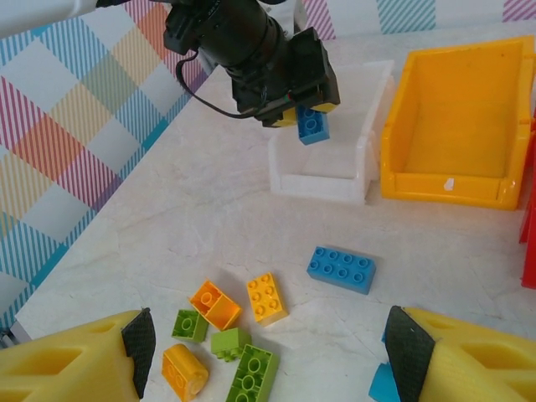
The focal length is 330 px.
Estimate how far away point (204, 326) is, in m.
0.38
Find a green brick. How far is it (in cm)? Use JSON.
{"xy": [257, 366], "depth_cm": 32.1}
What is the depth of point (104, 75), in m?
0.65
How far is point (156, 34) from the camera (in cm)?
71.5
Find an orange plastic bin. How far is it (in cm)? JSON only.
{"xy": [456, 134], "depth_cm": 38.7}
